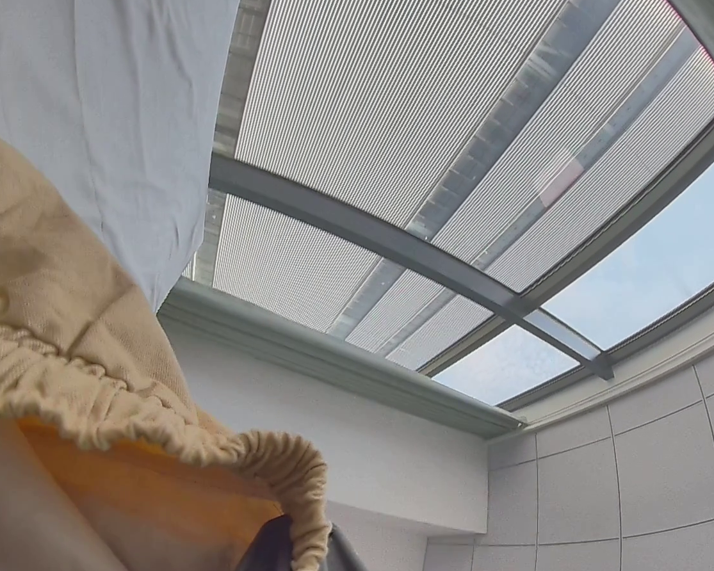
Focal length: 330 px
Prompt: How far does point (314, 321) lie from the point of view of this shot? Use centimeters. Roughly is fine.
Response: Roughly 191 centimeters.

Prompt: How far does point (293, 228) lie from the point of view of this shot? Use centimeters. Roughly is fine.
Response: Roughly 147 centimeters.

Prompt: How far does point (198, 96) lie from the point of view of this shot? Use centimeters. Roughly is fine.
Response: Roughly 84 centimeters.

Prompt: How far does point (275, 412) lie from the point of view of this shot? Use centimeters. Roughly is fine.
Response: Roughly 188 centimeters.

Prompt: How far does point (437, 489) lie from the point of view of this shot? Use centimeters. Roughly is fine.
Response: Roughly 208 centimeters.

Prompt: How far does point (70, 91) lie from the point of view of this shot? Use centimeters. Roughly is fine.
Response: Roughly 35 centimeters.

